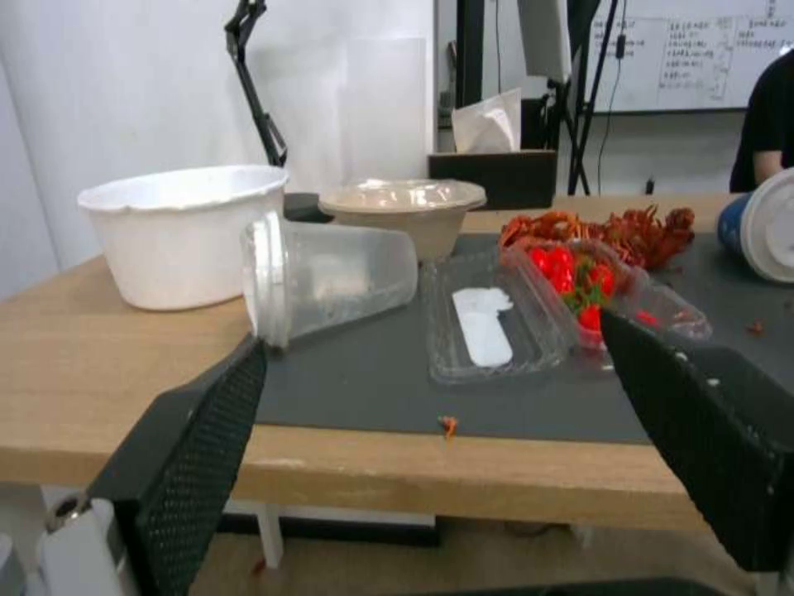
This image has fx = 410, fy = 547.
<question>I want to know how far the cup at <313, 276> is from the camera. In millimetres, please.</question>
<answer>344</answer>
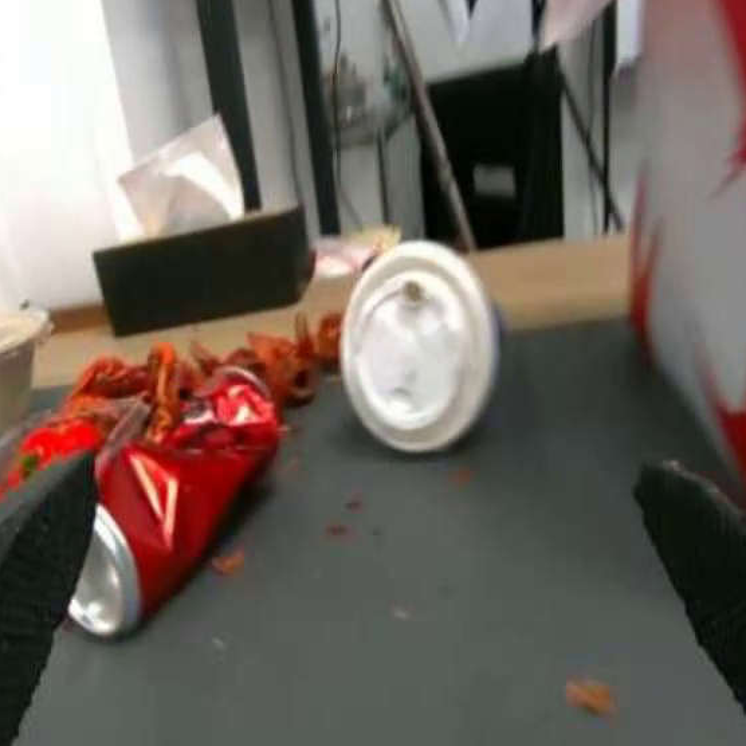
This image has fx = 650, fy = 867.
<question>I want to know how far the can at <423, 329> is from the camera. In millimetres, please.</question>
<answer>363</answer>
